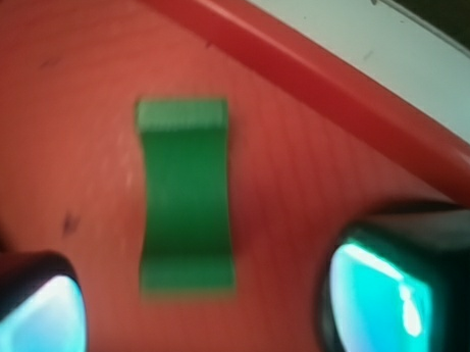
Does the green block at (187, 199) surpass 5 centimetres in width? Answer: No
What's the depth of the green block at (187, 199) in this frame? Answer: Around 12.7 centimetres
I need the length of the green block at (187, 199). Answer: Around 7.3 centimetres
